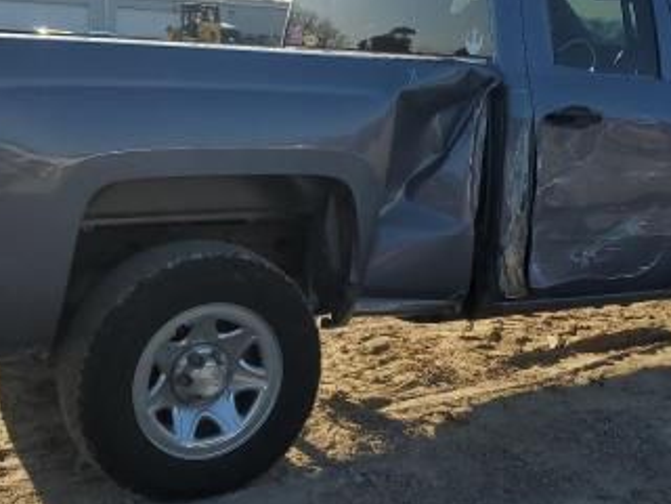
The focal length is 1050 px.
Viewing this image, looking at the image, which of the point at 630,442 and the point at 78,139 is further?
the point at 630,442

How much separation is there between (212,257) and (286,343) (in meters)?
0.40

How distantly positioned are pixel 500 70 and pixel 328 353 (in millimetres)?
1946

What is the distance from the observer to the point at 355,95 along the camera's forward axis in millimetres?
3557

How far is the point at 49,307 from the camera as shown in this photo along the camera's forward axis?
3.25 meters

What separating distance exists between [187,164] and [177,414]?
2.76 feet

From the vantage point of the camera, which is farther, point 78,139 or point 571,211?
point 571,211

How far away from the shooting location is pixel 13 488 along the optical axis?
3687mm

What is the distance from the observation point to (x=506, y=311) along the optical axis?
4.20 metres

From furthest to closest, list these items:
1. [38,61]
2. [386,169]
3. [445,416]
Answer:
[445,416] → [386,169] → [38,61]

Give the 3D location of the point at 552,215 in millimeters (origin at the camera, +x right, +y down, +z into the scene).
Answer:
(855, -145, 4113)

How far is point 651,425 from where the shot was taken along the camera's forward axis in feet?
14.5

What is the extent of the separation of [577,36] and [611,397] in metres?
1.64

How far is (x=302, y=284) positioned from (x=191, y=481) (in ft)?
2.89

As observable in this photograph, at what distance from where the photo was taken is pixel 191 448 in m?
3.52

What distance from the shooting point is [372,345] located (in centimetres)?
549

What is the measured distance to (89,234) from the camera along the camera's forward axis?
3.54 meters

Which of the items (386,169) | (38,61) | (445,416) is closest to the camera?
(38,61)

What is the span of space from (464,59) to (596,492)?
1.65m

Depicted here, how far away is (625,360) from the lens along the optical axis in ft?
17.5

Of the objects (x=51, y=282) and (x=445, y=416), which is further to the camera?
(x=445, y=416)

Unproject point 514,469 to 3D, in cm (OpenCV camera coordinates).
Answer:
(67, 81, 394)

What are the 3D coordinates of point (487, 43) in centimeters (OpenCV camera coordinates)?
(60, -82, 409)
